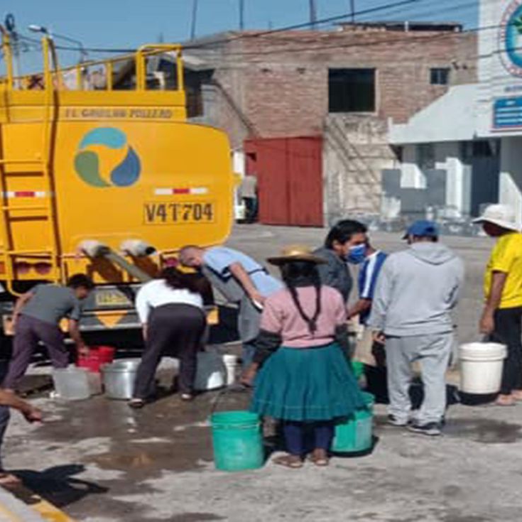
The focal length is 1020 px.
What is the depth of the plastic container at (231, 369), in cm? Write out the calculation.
Edges: (227, 353), (231, 385)
Real size ≈ 29.4 cm
Size in pixels = sqrt((231 - 227)^2 + (385 - 353)^2) = 32 px
Depth = focal length * real size / size in pixels = 1020 * 29.4 / 32 = 937.1 cm
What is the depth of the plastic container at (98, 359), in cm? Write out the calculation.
Edges: (76, 359), (113, 359)
Real size ≈ 34.9 cm
Size in pixels = 113 - 76 = 37 px
Depth = focal length * real size / size in pixels = 1020 * 34.9 / 37 = 962.1 cm
